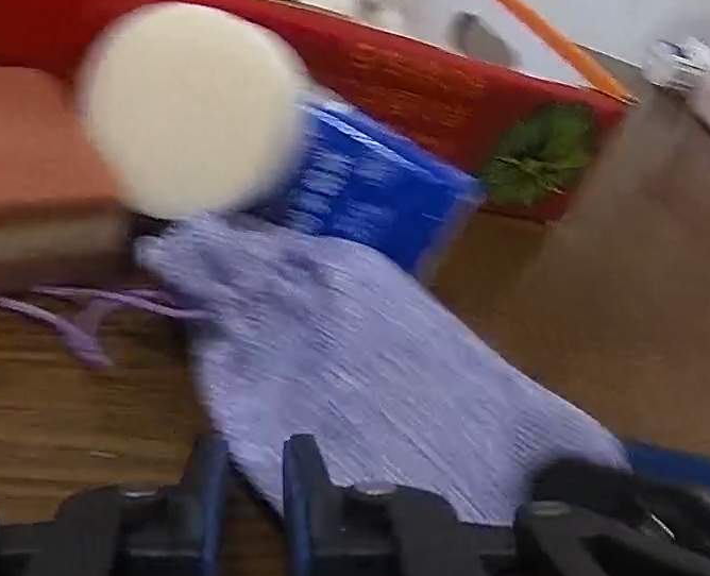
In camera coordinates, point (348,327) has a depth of 0.177 m.
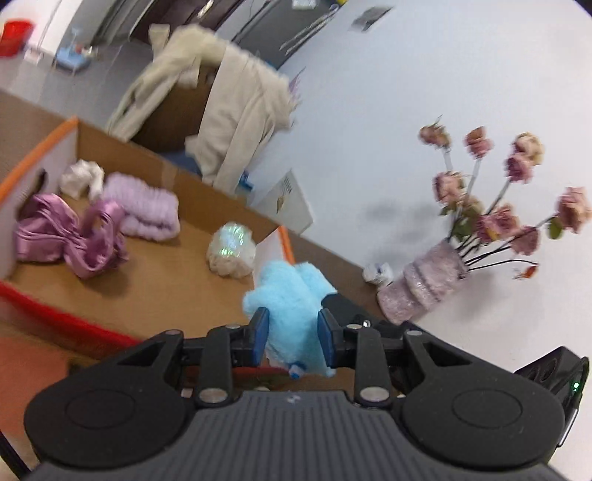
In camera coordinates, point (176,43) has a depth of 0.610 m.
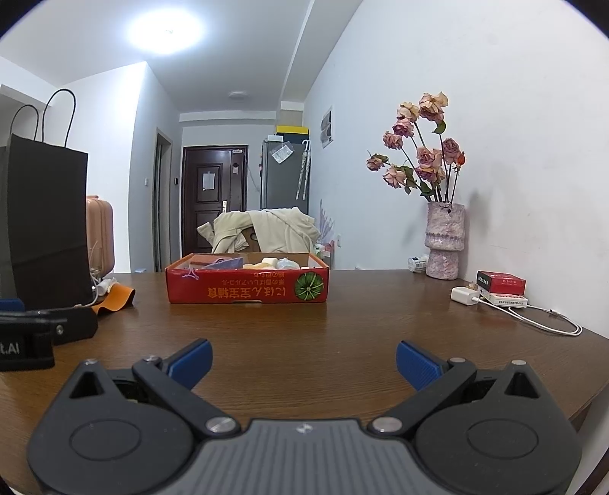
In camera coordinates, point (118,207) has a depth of 2.374 m.
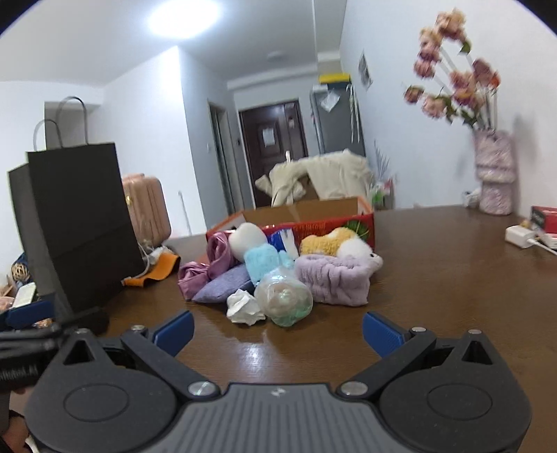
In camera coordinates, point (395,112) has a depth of 1.465 m.
